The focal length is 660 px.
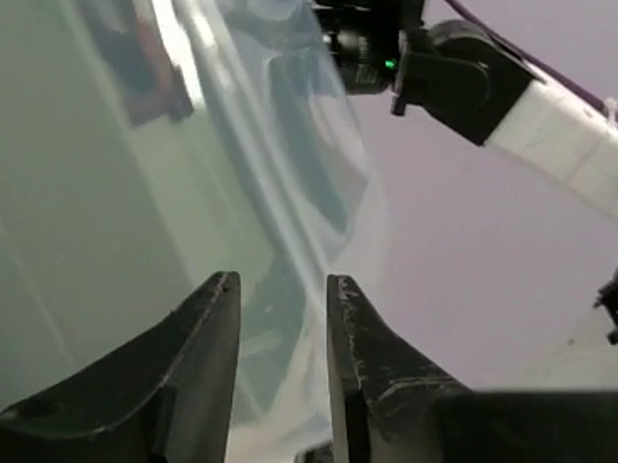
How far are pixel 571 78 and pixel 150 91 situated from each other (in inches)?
23.72

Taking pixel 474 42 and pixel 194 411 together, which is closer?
pixel 194 411

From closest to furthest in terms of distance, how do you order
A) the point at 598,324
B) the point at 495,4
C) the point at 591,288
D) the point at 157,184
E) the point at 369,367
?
the point at 369,367 < the point at 157,184 < the point at 598,324 < the point at 495,4 < the point at 591,288

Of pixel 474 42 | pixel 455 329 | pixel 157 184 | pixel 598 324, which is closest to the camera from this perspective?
pixel 157 184

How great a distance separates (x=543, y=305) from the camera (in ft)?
2.706

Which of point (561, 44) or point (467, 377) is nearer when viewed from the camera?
point (561, 44)

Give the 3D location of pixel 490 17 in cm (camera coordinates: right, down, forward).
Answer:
(18.8, -22.1, 67.7)

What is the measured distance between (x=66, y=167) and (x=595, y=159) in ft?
1.146

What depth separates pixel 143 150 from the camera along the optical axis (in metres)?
0.190

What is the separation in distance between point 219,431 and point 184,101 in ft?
0.334

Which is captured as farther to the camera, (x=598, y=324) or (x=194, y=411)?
(x=598, y=324)

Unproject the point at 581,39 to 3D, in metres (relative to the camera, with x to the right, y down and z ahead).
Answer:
(0.278, -0.196, 0.666)

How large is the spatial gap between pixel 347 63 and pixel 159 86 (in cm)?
24.0

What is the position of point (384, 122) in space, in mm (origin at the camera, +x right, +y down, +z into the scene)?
(86, -125, 751)

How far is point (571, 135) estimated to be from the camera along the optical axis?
16.49 inches

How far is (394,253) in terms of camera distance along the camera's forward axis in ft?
2.780

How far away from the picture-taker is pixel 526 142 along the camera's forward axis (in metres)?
0.420

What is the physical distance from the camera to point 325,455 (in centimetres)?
66.8

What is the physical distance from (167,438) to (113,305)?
13.2cm

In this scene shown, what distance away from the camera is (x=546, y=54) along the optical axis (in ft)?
2.228

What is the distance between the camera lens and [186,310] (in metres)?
0.116

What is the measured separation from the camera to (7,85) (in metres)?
0.182

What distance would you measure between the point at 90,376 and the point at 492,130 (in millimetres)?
368
